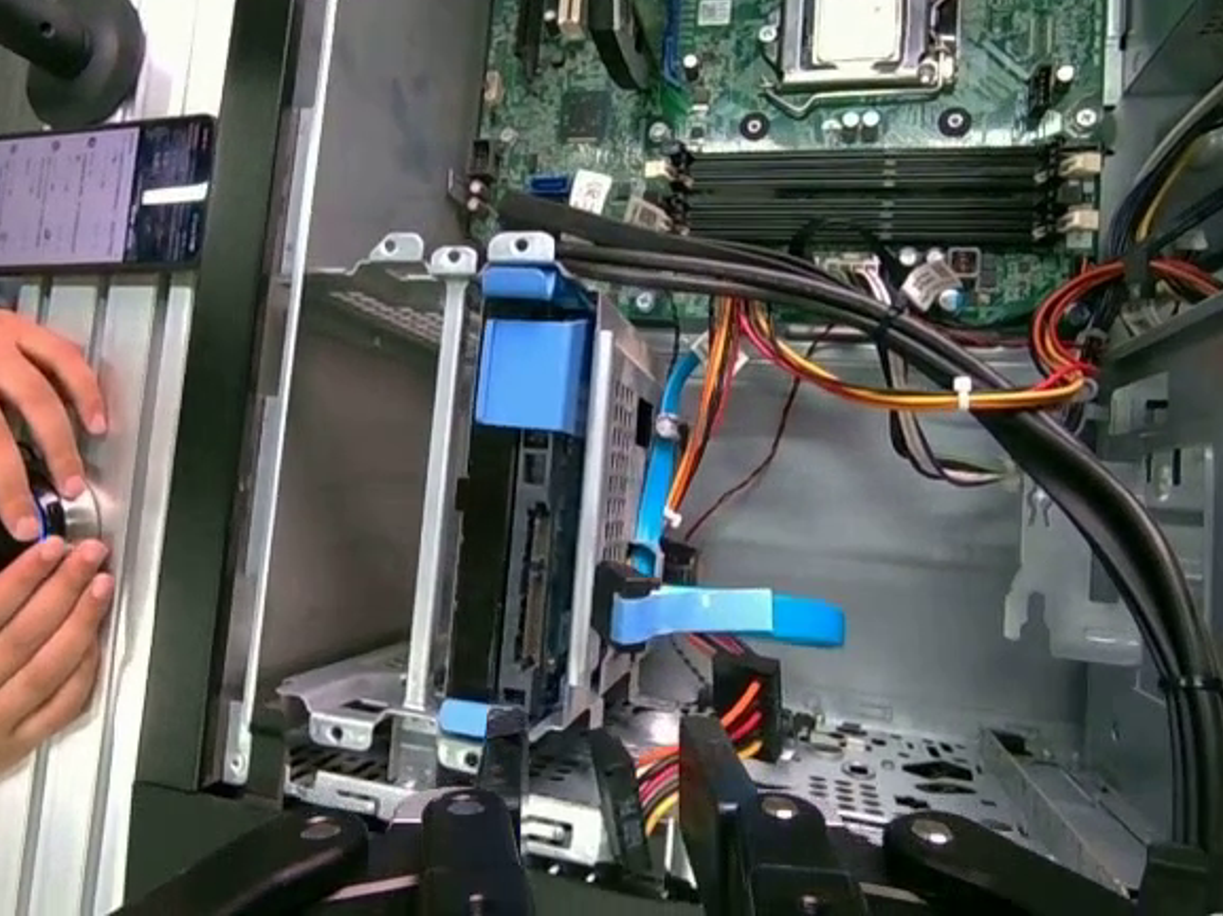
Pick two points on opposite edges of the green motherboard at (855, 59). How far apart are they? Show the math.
Actual size ≈ 24.4 cm
Edge pixels: (489, 59), (1103, 59)
Size in pixels = 1103 − 489 = 614 px
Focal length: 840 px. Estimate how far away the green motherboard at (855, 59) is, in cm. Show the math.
Depth = focal length × actual size / size in pixels = 840 × 24.4 / 614 = 33.4 cm
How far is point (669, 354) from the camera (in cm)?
34.9
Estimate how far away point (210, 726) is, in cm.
20.3
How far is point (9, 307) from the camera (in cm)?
46.8
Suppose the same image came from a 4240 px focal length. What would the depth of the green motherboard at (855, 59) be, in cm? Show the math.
Depth = focal length × actual size / size in pixels = 4240 × 24.4 / 614 = 168.5 cm
